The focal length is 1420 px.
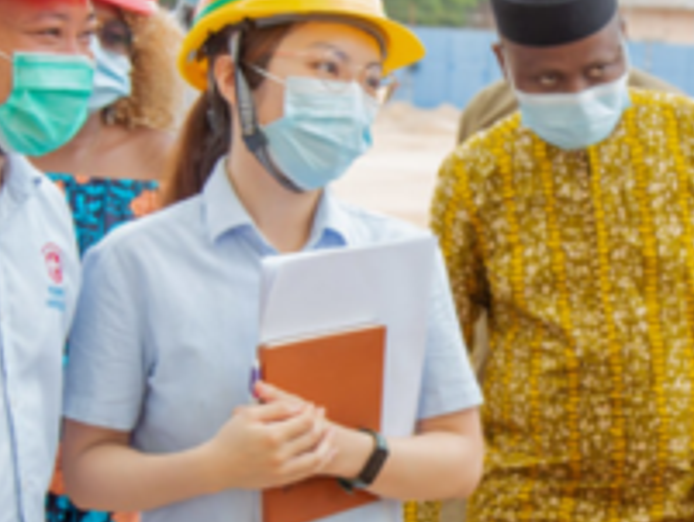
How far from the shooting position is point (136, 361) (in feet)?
7.98

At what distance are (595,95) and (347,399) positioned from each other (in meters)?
1.11

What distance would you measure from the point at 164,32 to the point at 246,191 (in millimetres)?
1303

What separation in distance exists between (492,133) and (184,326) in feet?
3.87

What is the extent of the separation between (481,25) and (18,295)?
46.1 meters

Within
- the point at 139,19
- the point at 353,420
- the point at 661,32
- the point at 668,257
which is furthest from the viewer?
the point at 661,32

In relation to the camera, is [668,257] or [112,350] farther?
[668,257]

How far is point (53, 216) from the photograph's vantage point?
99.6 inches

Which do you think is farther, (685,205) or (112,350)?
(685,205)

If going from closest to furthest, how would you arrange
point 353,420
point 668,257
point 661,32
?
point 353,420
point 668,257
point 661,32

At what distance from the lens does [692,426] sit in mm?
3082

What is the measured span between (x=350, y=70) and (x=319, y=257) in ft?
1.58

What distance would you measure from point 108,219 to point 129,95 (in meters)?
0.35

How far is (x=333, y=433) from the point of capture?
2.31m

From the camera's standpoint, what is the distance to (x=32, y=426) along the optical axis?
92.5 inches

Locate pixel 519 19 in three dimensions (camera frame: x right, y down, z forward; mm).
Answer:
(387, -542, 3147)

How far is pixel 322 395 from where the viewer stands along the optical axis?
2.35m

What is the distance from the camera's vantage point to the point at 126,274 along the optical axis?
2.46 meters

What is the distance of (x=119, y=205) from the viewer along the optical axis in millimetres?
3555

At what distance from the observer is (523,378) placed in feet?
10.4

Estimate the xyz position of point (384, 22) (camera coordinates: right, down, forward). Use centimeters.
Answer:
(7, -44, 261)

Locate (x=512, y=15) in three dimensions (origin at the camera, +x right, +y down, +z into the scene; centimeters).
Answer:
(37, -55, 316)

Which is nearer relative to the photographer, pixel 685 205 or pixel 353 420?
pixel 353 420
